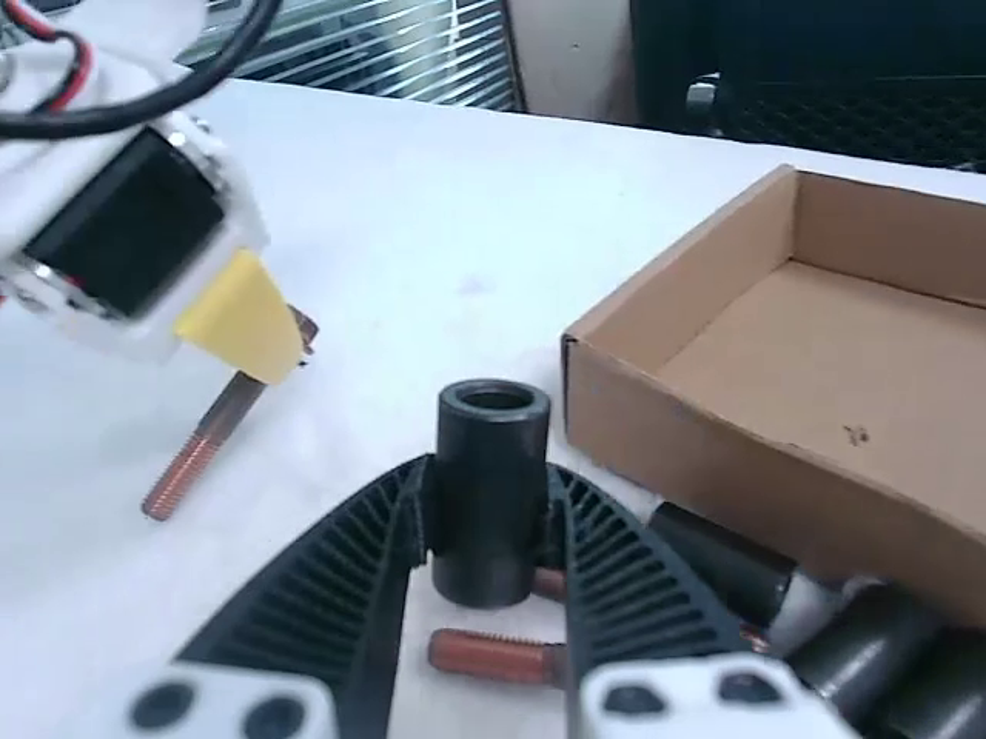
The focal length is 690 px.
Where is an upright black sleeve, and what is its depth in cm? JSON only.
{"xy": [493, 424], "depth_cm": 11.3}
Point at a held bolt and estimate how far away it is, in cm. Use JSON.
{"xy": [202, 447], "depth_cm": 22.6}
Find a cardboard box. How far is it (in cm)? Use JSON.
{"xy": [726, 447], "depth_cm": 17.7}
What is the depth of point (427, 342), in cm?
28.5
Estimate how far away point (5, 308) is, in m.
0.33
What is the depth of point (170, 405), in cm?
26.7
